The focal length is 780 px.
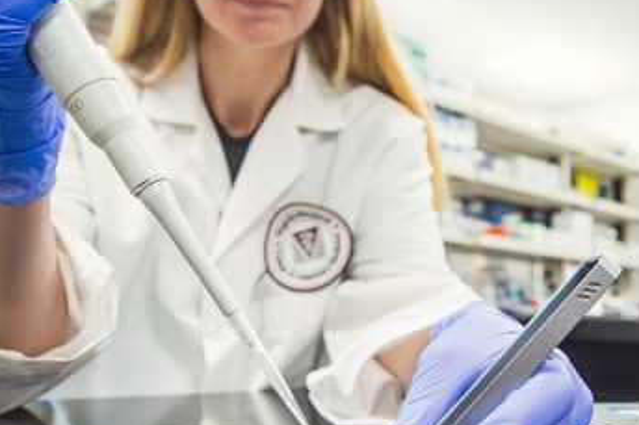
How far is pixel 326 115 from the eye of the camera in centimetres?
117

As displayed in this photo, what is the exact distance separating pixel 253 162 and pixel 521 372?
778 mm

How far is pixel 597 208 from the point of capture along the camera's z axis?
4.96m

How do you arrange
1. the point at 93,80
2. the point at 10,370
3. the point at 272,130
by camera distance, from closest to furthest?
the point at 93,80, the point at 10,370, the point at 272,130

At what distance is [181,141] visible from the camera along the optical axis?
1.13 meters

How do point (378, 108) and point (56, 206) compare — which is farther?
point (378, 108)

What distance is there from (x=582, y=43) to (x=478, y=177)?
1212 mm

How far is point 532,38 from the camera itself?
4.45 metres

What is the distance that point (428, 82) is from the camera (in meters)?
3.82

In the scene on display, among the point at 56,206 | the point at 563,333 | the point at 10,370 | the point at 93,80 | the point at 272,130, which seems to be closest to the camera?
the point at 563,333

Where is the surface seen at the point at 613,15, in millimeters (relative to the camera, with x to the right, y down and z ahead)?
(1623, -1082, 4036)

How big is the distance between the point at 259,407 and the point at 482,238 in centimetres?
341

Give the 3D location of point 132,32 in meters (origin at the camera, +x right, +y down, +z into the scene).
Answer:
(-0.28, -0.28, 1.20)

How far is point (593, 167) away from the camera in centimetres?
531

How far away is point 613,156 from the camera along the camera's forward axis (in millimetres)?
5010

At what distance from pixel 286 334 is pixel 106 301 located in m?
0.31

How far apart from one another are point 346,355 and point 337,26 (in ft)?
1.98

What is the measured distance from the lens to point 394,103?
1.22 metres

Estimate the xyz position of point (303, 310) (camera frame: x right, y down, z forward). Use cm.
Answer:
(-2, 13, 105)

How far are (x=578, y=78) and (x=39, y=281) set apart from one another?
4964 mm

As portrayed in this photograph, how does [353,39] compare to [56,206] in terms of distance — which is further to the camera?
[353,39]

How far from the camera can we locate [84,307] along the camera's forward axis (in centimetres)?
77

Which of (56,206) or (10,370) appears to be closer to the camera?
(10,370)
